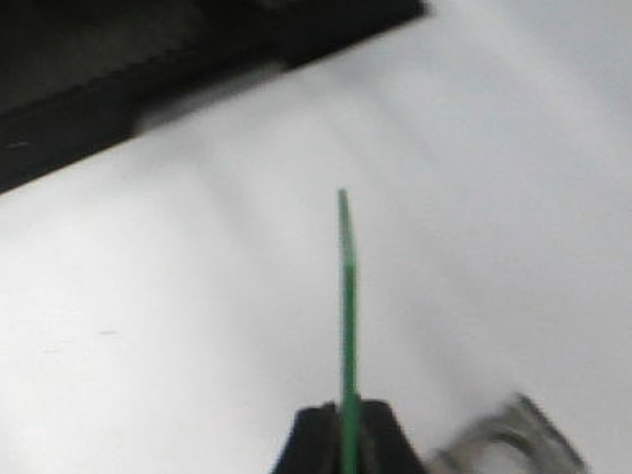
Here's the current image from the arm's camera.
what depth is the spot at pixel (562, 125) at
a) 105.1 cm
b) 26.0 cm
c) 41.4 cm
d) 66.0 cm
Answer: c) 41.4 cm
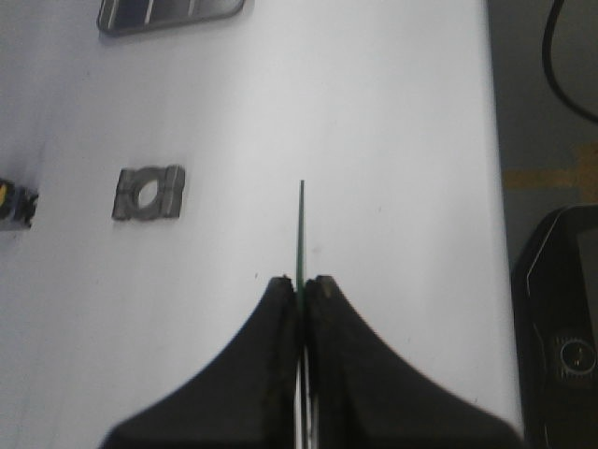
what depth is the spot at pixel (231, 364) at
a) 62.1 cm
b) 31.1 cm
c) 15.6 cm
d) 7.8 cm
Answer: d) 7.8 cm
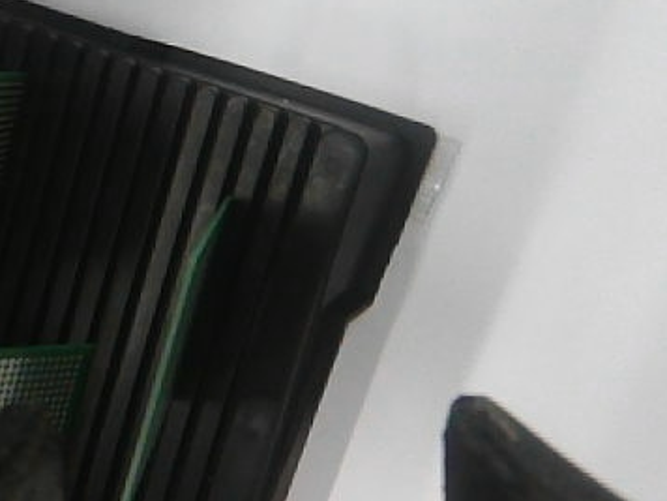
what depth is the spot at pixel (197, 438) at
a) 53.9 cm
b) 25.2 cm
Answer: b) 25.2 cm
